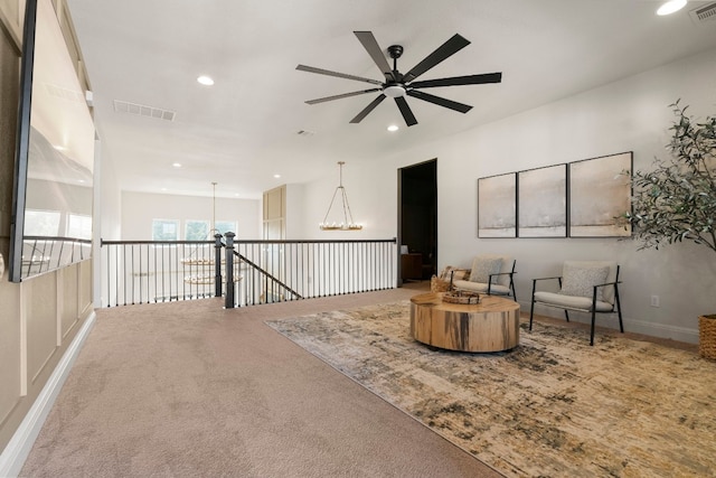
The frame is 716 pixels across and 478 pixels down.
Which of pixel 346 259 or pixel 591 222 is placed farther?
pixel 346 259

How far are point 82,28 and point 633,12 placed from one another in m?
4.62

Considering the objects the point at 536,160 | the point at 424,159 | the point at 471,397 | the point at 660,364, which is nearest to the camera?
the point at 471,397

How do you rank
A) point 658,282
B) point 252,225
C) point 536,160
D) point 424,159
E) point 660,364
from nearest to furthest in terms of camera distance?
point 660,364 → point 658,282 → point 536,160 → point 424,159 → point 252,225

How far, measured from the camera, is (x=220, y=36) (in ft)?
9.77

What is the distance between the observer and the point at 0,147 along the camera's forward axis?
1388 mm

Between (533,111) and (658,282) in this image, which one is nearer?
(658,282)

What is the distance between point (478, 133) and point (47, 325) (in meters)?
5.64

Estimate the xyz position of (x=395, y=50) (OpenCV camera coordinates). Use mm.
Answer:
(354, -1775, 3146)

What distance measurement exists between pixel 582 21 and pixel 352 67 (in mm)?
2076

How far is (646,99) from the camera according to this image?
369 cm

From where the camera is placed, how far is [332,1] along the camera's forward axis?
2570 millimetres

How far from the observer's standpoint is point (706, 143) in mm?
3254

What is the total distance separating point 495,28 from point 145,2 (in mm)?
2839

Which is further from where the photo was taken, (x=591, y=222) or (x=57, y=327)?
(x=591, y=222)

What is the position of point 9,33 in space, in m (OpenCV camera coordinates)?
(-1.55, -0.92, 1.48)

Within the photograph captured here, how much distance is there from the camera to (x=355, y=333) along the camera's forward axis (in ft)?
12.2

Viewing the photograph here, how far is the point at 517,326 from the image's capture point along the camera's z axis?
3.11 meters

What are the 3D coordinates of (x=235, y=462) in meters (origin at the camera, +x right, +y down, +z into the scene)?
(-0.58, 1.06, 1.58)

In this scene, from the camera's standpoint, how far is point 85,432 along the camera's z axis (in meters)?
1.82

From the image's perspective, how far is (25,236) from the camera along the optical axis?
1368 millimetres

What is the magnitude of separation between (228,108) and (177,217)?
9486mm

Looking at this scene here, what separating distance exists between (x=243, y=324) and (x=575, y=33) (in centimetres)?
458
